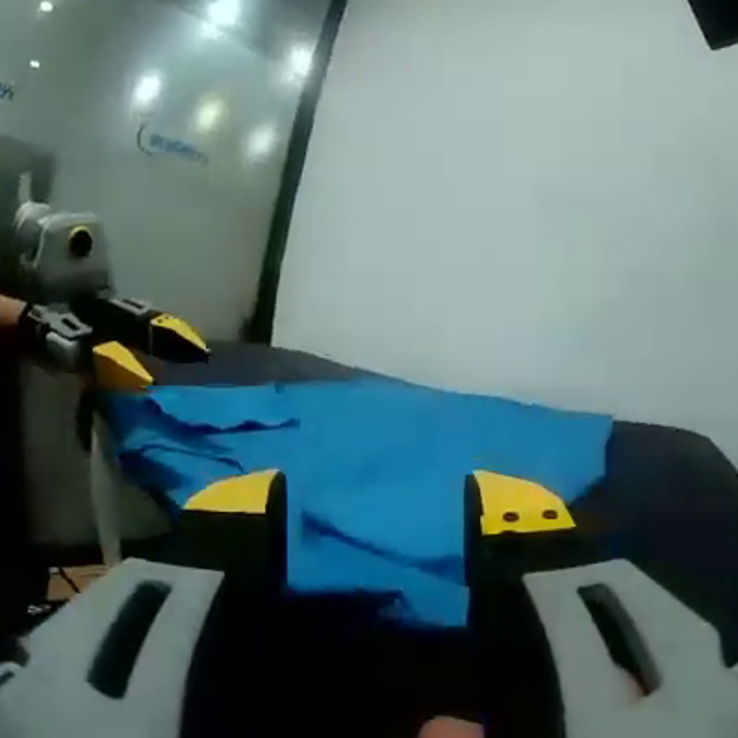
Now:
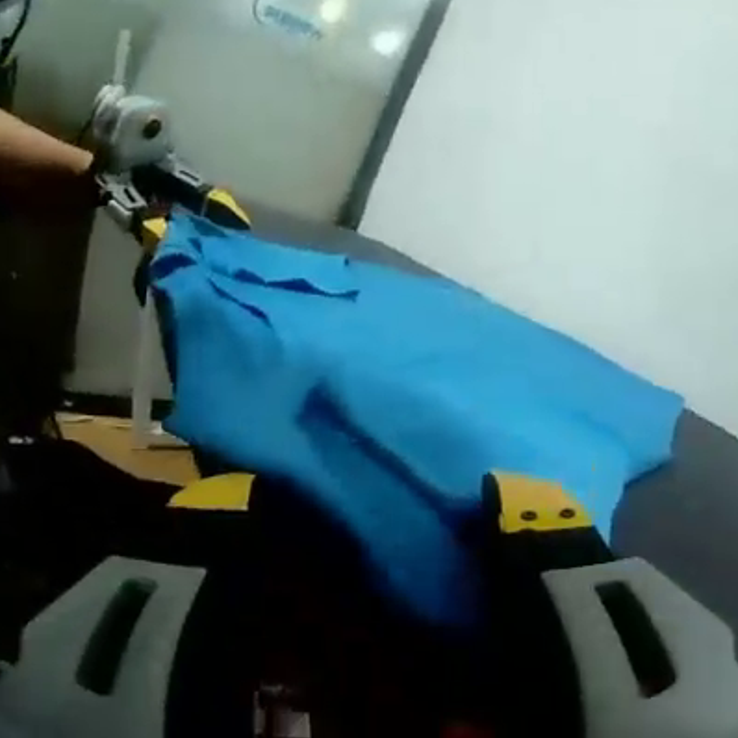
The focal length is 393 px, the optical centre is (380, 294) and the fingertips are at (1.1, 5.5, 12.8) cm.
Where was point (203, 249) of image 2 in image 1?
[153, 405]
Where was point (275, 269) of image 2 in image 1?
[225, 415]
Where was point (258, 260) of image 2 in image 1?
[209, 409]
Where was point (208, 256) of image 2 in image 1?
[167, 411]
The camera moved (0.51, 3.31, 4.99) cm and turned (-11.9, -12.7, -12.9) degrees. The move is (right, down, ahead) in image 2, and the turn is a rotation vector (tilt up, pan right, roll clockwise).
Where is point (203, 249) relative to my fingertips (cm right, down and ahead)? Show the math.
Match in image 1: (153, 405)
Lens distortion: too large to triangulate
Depth ≈ 31.0 cm
Right of the camera ≈ -15.2 cm
Down from the camera ≈ -3.8 cm
Offset = (right, down, depth) − fingertips = (-15.2, -3.8, 31.0) − (1.1, 5.5, 12.8) = (-16.3, -9.3, 18.2) cm
Would closing now pinch that exact spot? no
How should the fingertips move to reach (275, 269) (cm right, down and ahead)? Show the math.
Match in image 1: (225, 415)
Lens distortion: too large to triangulate
Depth ≈ 34.4 cm
Right of the camera ≈ -9.5 cm
Down from the camera ≈ -2.2 cm
Offset = (right, down, depth) − fingertips = (-9.5, -2.2, 34.4) − (1.1, 5.5, 12.8) = (-10.6, -7.7, 21.6) cm
Would closing now pinch that exact spot? no
